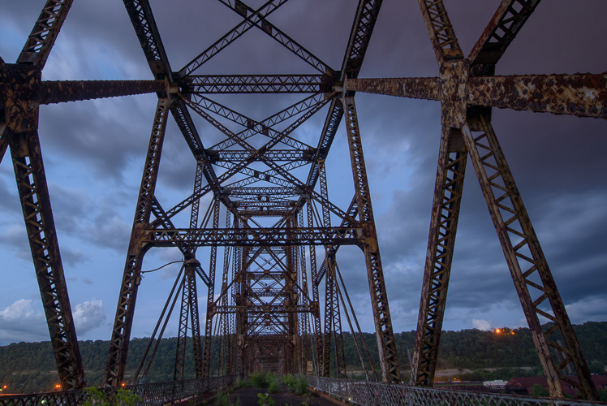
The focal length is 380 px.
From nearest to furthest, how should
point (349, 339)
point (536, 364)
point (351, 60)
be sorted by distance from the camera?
point (351, 60) → point (536, 364) → point (349, 339)

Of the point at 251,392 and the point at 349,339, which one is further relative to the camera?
the point at 349,339

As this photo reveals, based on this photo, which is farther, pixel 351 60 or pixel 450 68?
pixel 351 60

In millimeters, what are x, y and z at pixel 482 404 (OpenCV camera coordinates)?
(2225, 2556, 5131)

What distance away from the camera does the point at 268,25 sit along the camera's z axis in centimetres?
1140

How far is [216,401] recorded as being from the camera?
15.2 meters

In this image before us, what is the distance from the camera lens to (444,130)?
567 centimetres

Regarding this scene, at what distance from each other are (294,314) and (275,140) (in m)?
23.4

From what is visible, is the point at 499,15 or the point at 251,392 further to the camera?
the point at 251,392

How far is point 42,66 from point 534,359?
236 feet

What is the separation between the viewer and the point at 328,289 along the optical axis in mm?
18504

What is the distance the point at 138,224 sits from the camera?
34.6 ft

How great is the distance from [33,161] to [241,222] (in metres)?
25.0

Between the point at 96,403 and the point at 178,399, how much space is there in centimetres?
900

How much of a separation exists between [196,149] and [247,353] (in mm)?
36000

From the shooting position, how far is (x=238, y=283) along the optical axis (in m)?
30.5

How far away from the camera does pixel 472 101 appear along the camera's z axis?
16.6 feet

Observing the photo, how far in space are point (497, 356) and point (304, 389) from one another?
5555 cm

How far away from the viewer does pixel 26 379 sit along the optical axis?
58799 mm

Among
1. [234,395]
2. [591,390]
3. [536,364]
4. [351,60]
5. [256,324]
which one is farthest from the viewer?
[536,364]

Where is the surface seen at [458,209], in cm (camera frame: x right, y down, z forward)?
(223, 9, 586)

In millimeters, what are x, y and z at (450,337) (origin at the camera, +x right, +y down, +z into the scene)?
(26944, 25095, 74797)

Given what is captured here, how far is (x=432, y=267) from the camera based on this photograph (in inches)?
238
